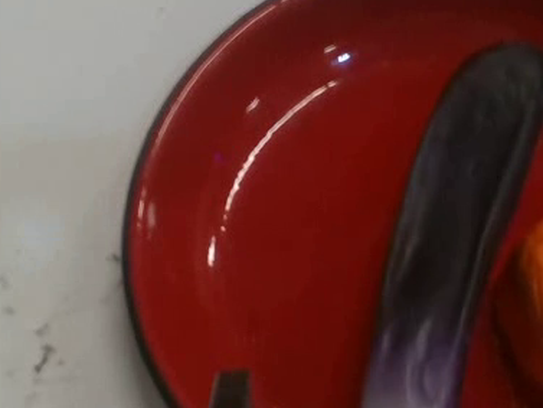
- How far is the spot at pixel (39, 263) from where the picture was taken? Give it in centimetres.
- Around 36.2 cm.
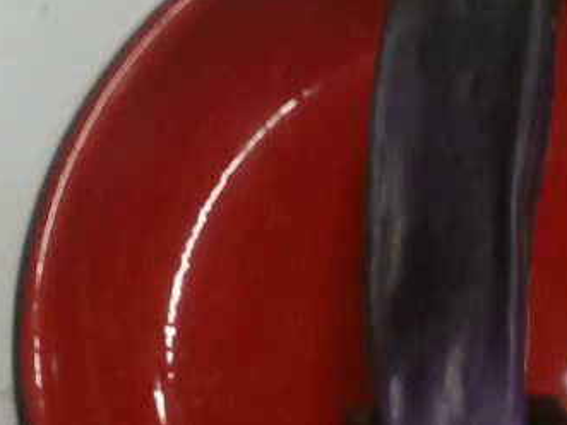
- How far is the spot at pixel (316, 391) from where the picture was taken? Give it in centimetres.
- Around 26.4 cm.
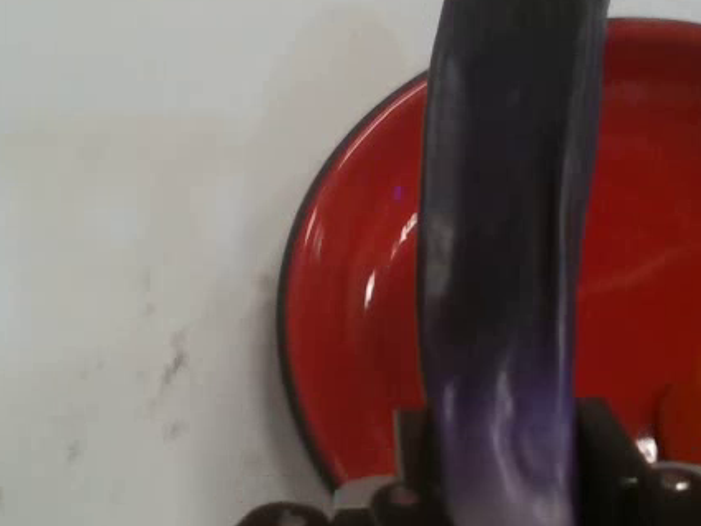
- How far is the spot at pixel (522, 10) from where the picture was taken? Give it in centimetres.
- Around 18.6 cm.
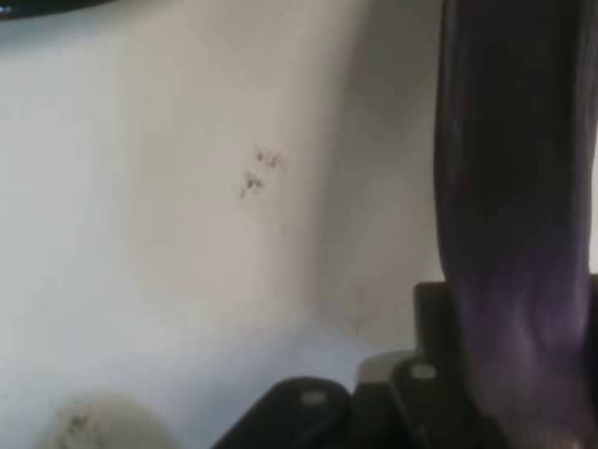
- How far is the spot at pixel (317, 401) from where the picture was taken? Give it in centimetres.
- Around 13.5 cm.
